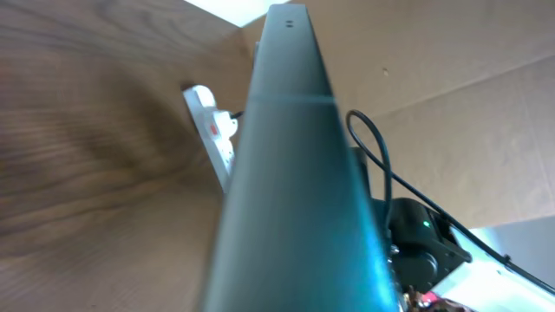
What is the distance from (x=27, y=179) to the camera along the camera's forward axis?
0.823ft

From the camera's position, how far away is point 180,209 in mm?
415

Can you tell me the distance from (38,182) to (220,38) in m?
0.59

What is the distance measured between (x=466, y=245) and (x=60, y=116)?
1.417 ft

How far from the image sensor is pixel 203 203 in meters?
0.47

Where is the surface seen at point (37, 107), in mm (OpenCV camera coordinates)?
(-241, -49, 277)

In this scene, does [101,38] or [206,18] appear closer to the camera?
[101,38]

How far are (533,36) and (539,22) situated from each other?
3.1cm

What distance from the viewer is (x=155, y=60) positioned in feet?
1.54

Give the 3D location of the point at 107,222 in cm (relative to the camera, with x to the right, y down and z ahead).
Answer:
(-18.8, 7.2, 30.7)

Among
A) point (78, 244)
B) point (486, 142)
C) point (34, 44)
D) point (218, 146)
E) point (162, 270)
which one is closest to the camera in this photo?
point (78, 244)

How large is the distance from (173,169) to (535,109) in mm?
865

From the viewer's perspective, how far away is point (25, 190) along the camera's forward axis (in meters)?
0.25

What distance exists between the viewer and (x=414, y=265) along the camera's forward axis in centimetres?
24.2

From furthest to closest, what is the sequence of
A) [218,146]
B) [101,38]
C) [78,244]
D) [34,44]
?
[218,146]
[101,38]
[34,44]
[78,244]

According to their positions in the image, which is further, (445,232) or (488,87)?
(488,87)

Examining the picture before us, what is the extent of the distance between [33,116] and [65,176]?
6.4 centimetres

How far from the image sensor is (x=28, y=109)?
269mm

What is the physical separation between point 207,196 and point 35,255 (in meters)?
0.26

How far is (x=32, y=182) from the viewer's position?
0.832 feet

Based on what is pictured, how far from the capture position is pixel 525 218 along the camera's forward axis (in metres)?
0.75

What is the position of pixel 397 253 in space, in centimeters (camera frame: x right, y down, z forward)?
(10.5, 8.6, 24.9)

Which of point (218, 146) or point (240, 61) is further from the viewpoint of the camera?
point (240, 61)
